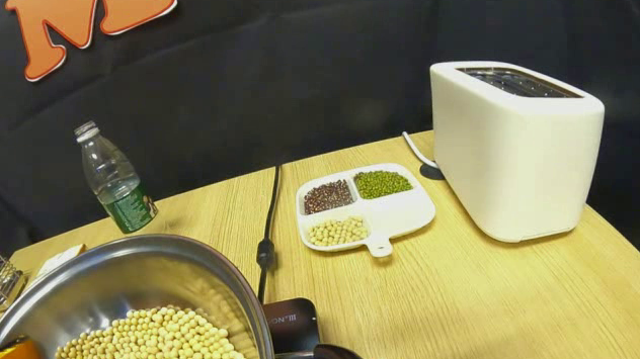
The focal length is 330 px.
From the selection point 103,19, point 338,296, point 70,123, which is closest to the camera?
point 338,296

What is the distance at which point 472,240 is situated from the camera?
11.33 inches

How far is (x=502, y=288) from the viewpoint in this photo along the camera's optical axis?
22.6cm

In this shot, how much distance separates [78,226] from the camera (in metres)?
0.633

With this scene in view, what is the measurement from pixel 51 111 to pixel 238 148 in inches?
16.94

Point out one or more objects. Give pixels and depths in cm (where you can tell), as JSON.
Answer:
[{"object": "black cable", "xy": [270, 219]}, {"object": "black induction cooktop", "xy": [293, 323], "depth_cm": 19.7}, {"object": "white toaster", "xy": [515, 149], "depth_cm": 21.6}, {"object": "pot", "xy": [105, 290], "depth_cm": 20.1}]

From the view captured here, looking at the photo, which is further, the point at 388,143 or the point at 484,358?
the point at 388,143

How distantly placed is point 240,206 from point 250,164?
0.625ft

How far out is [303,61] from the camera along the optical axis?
1.775 ft

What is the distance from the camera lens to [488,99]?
0.226 metres

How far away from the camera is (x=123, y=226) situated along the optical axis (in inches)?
14.20

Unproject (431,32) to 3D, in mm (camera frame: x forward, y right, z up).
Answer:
(513, 201, 311)

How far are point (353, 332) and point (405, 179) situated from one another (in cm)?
22.1

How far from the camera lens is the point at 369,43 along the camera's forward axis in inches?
20.84

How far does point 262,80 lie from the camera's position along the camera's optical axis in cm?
55.4

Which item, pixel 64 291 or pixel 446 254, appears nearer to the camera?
pixel 64 291

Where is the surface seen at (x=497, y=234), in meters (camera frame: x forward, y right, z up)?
(0.265, 0.165, -0.051)

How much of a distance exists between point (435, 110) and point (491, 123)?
15.0 cm
